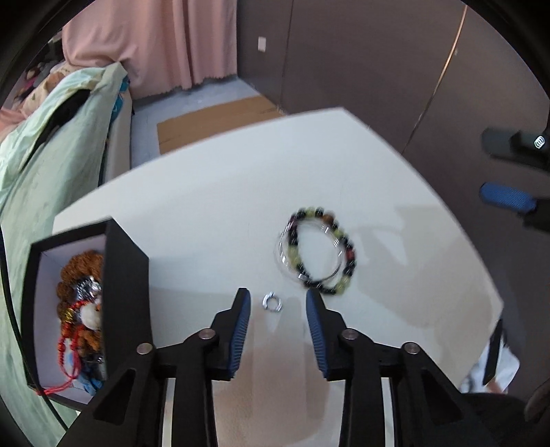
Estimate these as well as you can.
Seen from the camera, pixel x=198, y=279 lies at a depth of 14 cm.
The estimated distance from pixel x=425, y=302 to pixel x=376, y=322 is 5 cm.
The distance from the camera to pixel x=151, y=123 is 97 cm.
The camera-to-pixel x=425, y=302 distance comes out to 14 cm.
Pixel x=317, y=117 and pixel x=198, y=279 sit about 25 cm from each other.
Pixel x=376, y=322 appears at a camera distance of 14 cm.
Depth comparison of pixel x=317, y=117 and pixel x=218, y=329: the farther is pixel x=317, y=117.
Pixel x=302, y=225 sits 17 cm from the camera.
